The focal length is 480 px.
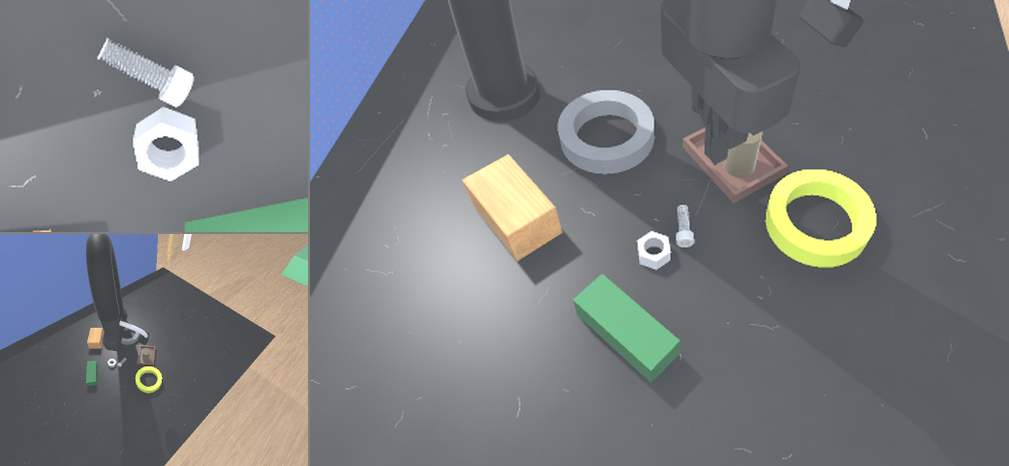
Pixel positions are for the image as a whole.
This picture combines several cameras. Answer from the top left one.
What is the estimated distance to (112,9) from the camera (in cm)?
23.3

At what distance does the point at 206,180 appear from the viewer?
27.9 centimetres

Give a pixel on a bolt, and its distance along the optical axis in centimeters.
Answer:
(150, 72), 23.3 centimeters

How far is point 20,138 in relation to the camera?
275 millimetres

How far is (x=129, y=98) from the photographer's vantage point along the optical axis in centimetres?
25.6

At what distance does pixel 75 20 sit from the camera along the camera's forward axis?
237mm

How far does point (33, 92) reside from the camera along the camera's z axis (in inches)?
10.20

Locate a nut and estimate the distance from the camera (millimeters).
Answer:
(162,157), 264 millimeters

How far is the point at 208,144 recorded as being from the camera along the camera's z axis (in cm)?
26.7
